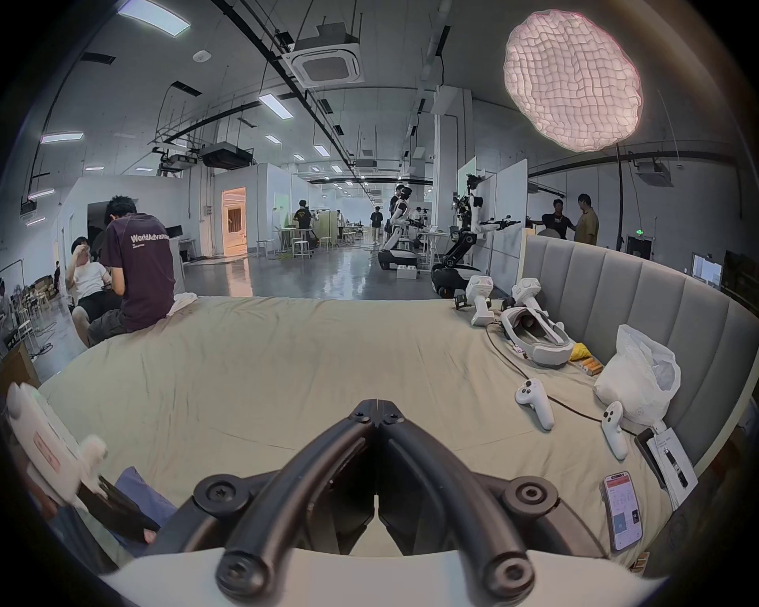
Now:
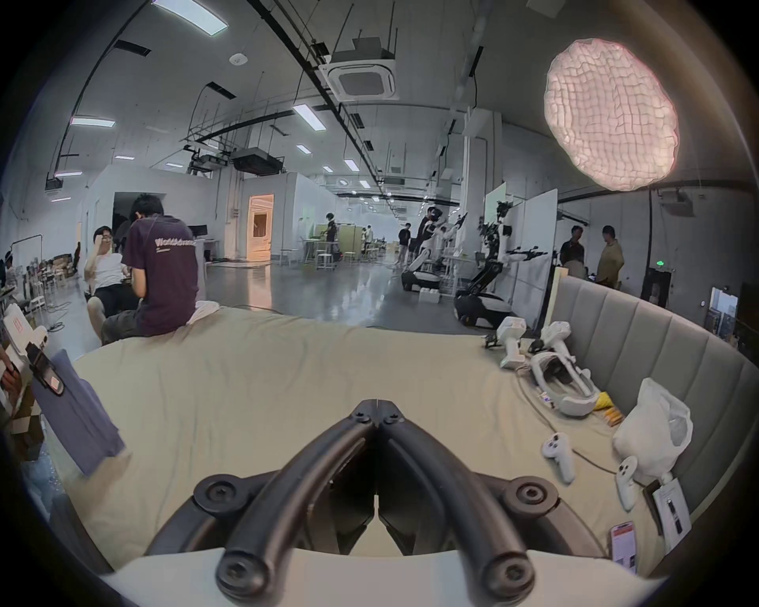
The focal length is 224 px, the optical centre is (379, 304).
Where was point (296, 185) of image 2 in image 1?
[267, 176]
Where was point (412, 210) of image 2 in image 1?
[387, 191]
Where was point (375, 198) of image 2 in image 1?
[348, 182]
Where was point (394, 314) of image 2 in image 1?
[374, 293]
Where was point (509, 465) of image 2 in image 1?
[480, 415]
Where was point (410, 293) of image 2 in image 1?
[387, 271]
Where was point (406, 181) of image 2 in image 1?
[379, 162]
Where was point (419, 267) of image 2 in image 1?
[395, 246]
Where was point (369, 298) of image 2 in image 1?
[350, 280]
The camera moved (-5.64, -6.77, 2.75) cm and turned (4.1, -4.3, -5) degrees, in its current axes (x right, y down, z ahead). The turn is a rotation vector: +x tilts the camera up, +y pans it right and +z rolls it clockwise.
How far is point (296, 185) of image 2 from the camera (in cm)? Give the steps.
In image 1: (267, 176)
Lens distortion: too large to triangulate
Depth ≈ 606.4 cm
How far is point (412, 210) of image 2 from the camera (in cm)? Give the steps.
In image 1: (387, 191)
Lens distortion: too large to triangulate
Depth ≈ 673.8 cm
